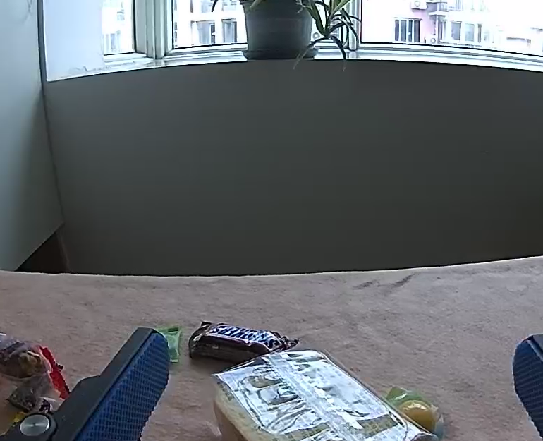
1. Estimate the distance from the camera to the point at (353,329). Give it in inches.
13.5 in
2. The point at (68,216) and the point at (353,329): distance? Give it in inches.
31.1 in
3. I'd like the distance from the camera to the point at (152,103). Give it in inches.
31.8 in
